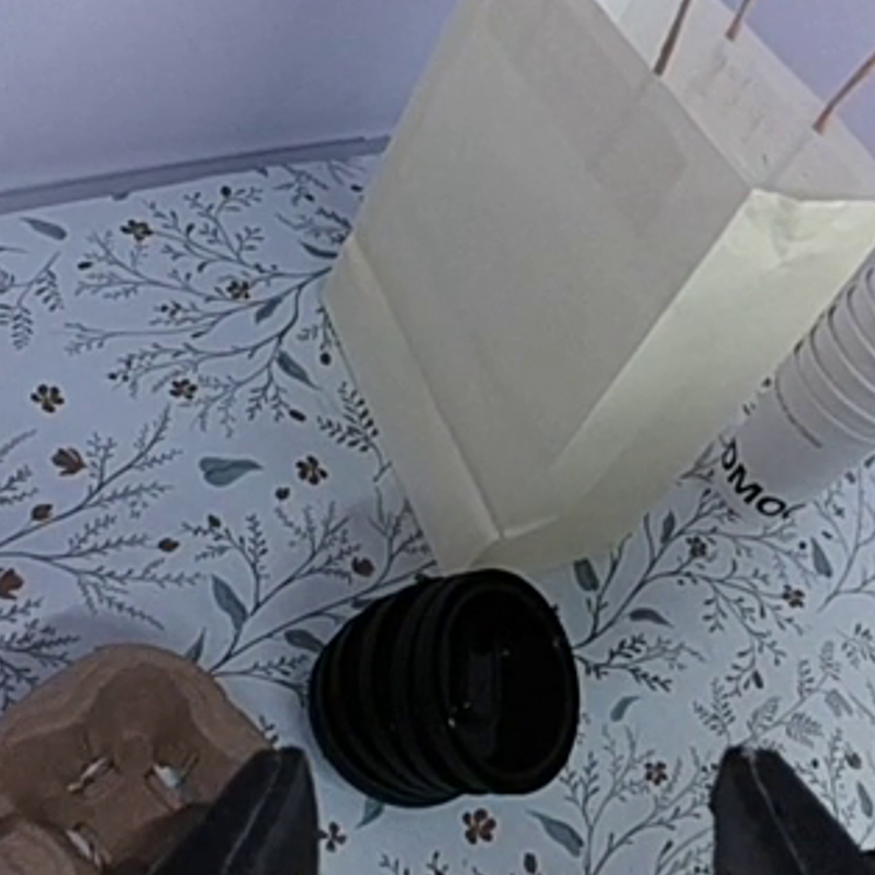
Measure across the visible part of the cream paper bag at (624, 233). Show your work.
Real size: about 22.0 cm
Endpoints: (430, 67), (775, 362)
Size in the image = sqrt((775 - 430)^2 + (362 - 67)^2) = 454 px
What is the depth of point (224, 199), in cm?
60.7
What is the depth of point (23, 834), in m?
0.258
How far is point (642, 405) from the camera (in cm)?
39.6
